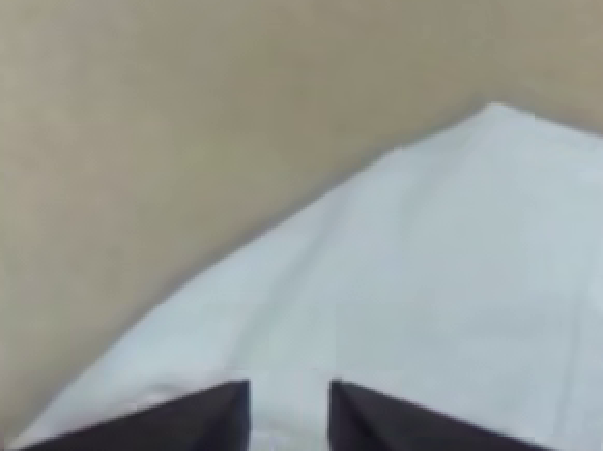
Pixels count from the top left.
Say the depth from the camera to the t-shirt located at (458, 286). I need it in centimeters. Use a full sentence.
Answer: In this image, the depth of the t-shirt located at (458, 286) is roughly 22.9 cm.
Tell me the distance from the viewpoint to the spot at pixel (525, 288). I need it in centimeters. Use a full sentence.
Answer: The spot at pixel (525, 288) sits 23.1 cm from the camera.
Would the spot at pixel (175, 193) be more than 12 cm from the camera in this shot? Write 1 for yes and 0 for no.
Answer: 1
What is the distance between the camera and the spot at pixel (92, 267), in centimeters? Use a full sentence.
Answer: The distance between the lens and the spot at pixel (92, 267) is 22.7 cm.
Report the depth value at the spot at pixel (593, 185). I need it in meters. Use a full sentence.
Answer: The spot at pixel (593, 185) has a depth from the camera of 0.241 m.
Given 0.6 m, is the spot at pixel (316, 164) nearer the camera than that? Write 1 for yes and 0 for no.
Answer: 1
